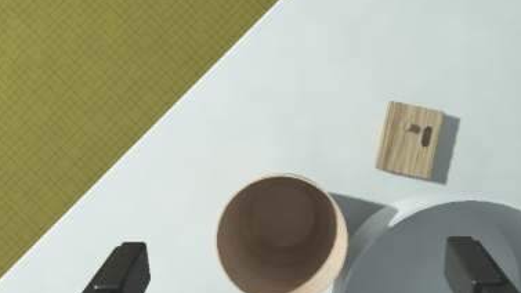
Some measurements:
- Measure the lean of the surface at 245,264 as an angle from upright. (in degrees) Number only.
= 4
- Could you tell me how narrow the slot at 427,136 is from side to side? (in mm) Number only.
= 9
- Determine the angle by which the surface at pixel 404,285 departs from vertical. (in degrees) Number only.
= 90
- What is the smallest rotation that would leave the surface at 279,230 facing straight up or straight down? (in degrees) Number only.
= 0
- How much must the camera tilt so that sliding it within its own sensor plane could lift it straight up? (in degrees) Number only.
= 87
